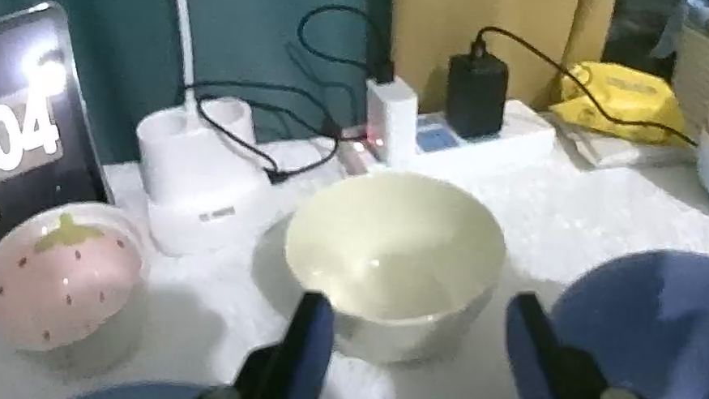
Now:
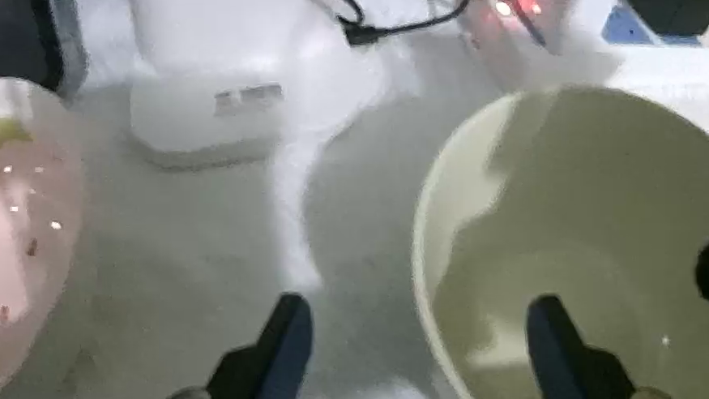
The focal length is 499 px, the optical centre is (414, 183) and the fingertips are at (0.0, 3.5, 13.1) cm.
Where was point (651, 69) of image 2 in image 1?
[466, 162]
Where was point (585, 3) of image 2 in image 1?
[394, 133]
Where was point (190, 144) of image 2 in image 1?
[185, 242]
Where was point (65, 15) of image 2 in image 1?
[103, 174]
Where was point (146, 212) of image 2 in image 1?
[166, 277]
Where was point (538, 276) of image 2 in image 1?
[392, 277]
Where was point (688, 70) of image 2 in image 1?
[498, 156]
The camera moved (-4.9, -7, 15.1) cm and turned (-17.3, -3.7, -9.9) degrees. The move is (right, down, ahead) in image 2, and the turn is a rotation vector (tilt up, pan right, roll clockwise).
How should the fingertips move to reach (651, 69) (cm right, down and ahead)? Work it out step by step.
Same point in image 1: (466, 162)
Lens distortion: too large to triangulate
Depth by eye ≈ 24.5 cm
Right of the camera ≈ 12.9 cm
Down from the camera ≈ -6.2 cm
From the fingertips = (right, down, depth) - fingertips = (12.9, -6.2, 24.5) - (0.0, 3.5, 13.1) = (12.9, -9.7, 11.4) cm
Between the fingers? no
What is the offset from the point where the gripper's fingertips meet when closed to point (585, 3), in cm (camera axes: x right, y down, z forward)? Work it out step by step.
Same point in image 1: (394, 133)
Lens distortion: too large to triangulate
Depth by eye ≈ 19.8 cm
Right of the camera ≈ 7.5 cm
Down from the camera ≈ -7.8 cm
From the fingertips = (right, down, depth) - fingertips = (7.5, -7.8, 19.8) - (0.0, 3.5, 13.1) = (7.5, -11.3, 6.7) cm
Between the fingers? no
